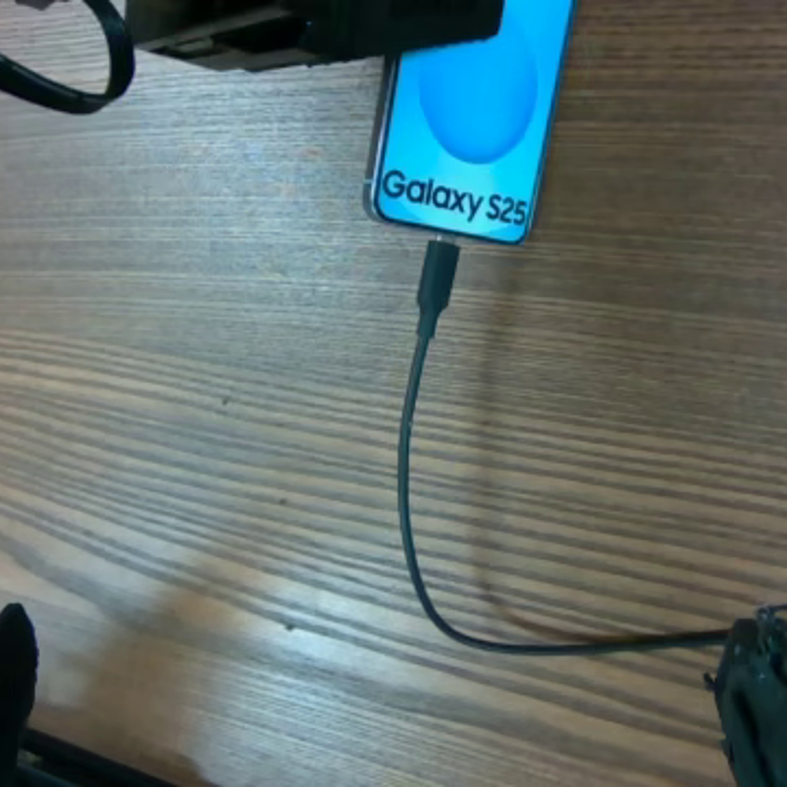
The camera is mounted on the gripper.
- What move in the plane normal to the approach direction makes the tool tip face the phone seen at (468, 95) head-on?
- Right by 1.2 inches, then up by 2.5 inches
- What is the depth gap between the gripper fingertips and the phone seen at (468, 95), along the approach direction only?
- Approx. 7.4 inches
